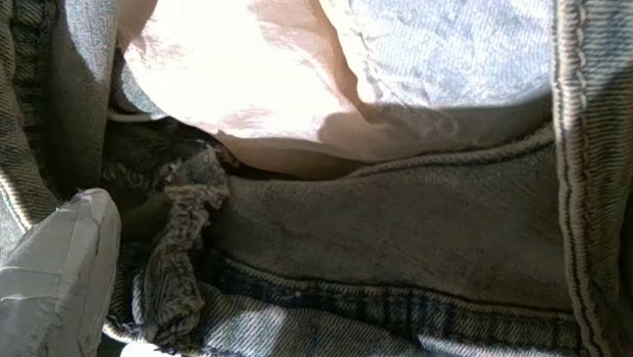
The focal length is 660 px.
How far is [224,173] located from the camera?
0.486ft

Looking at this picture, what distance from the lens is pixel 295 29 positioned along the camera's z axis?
0.451 ft

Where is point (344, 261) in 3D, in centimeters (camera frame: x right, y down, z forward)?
(0.6, 1.8, 13.8)

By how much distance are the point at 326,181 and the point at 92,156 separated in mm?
52

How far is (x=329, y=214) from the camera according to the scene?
14.0 cm

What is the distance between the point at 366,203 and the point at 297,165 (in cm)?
1.9

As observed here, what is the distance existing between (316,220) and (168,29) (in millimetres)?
52

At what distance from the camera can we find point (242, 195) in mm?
144

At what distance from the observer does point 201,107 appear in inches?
5.73

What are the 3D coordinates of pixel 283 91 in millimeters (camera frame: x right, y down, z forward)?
(-7, -18, 141)

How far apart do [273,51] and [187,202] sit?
37 millimetres

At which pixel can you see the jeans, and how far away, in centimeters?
(371, 277), 13.5 centimeters

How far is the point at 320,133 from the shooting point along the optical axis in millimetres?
139

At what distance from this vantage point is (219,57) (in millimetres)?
142

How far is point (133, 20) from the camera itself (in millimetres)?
145
